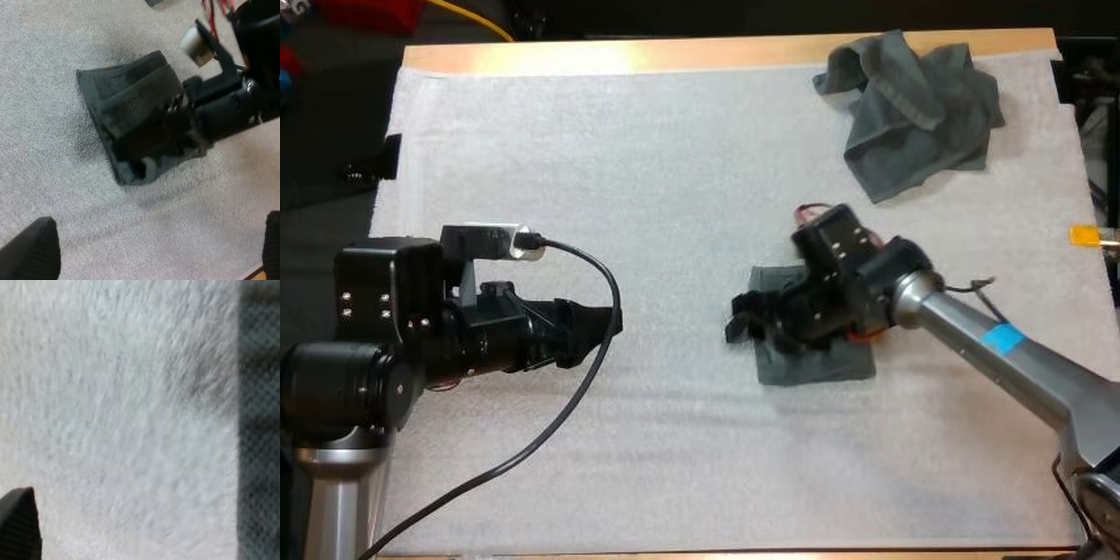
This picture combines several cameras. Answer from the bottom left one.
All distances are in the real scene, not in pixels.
the spot at pixel column 31, row 421–the spot at pixel column 99, row 440 distance	54 mm
Euclidean distance the spot at pixel column 35, row 535 to the spot at pixel column 156, row 559	139 mm
nearer the camera, the spot at pixel column 35, row 535 or the spot at pixel column 254, row 459	the spot at pixel column 35, row 535
the spot at pixel column 78, row 304 camera range	214 mm
the spot at pixel column 243, row 320 or the spot at pixel column 156, row 559 farther away	the spot at pixel column 156, row 559
the spot at pixel column 99, row 440 depth from viewpoint	232 mm
the spot at pixel column 31, row 421 depth (from camera)	262 mm
the spot at pixel column 78, row 304 distance from the spot at pixel column 243, row 320	88 mm
